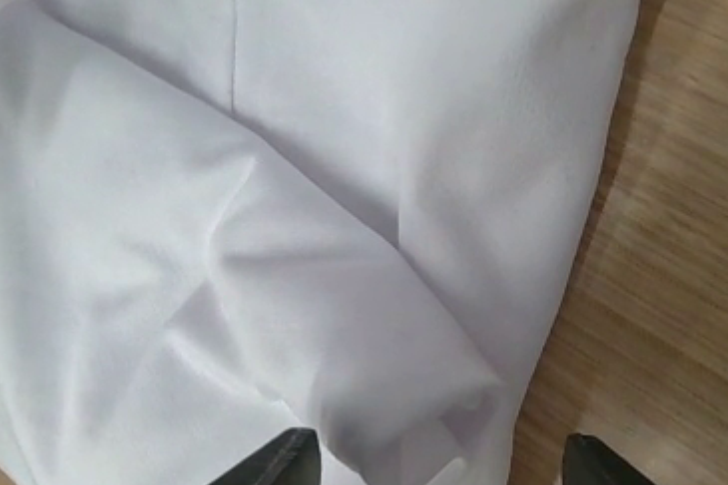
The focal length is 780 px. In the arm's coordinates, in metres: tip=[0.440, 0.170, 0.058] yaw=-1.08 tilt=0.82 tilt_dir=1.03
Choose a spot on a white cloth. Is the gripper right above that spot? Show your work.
White cloth: at (284, 124)
Spot straight below the gripper: (463, 437)
Gap right in the picture ≈ -0.059 m
Gap up in the picture ≈ 0.066 m
Picture right, in the arm's axes = (cos(yaw), sin(yaw)) = (cos(-1.08), sin(-1.08)) = (0.471, -0.882)
Picture up, in the arm's axes = (-sin(yaw), cos(yaw)) = (0.882, 0.471)
Move = gap right × picture right + gap up × picture up = -0.059 × (0.471, -0.882) + 0.066 × (0.882, 0.471) = (0.030, 0.083) m
Goal = tip + move = (0.440, 0.170) + (0.030, 0.083) = (0.470, 0.253) m
Length of the move = √(0.030² + 0.083²) = 0.088 m
Lined up (within 0.02 m)? 0.088 ≥ 0.02, so no
